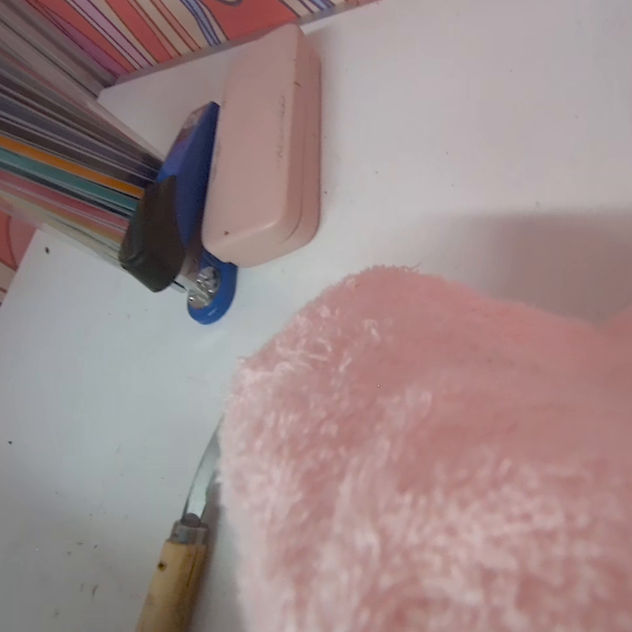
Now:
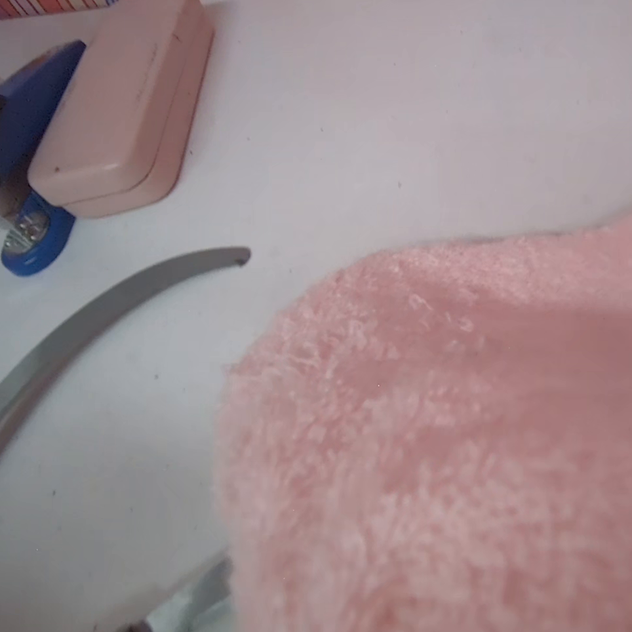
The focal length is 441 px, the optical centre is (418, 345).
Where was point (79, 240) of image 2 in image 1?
[244, 287]
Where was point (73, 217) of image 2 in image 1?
[236, 267]
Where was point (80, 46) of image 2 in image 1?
[215, 107]
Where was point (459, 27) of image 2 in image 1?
[573, 17]
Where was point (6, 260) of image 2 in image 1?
[193, 313]
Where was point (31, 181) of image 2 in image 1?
[205, 244]
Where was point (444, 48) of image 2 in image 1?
[559, 45]
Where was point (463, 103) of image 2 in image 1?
[590, 107]
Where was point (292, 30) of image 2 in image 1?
[396, 49]
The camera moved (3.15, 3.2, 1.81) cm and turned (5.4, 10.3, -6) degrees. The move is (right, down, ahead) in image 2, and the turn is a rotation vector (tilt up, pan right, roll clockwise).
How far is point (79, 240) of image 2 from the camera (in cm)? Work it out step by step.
In image 1: (244, 287)
Lens distortion: small, but non-square pixels can throw off triangulation
Depth: about 24.9 cm
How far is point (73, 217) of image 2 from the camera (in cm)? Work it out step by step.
In image 1: (236, 267)
Lens distortion: small, but non-square pixels can throw off triangulation
Depth: about 25.6 cm
